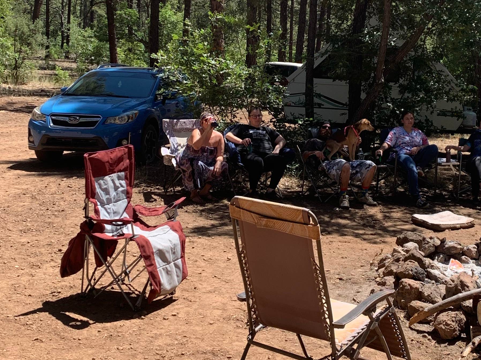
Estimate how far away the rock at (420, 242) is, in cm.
650.8
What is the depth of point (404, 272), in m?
5.66
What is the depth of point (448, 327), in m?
4.91
